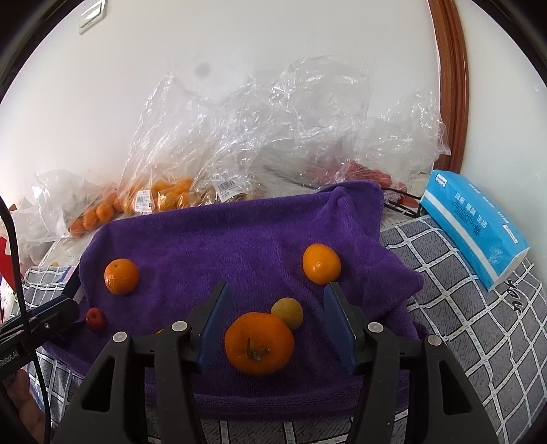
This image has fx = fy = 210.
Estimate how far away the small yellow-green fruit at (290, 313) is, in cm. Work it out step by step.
True size ≈ 2.3 cm
Edge pixels: (276, 301), (302, 322)
Size in pixels = √((302 − 276)² + (322 − 301)²) = 33 px
Distance = focal length × true size / size in pixels = 210 × 2.3 / 33 = 14.6 cm
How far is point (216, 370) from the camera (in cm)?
12.0
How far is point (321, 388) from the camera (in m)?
0.106
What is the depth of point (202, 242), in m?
0.232
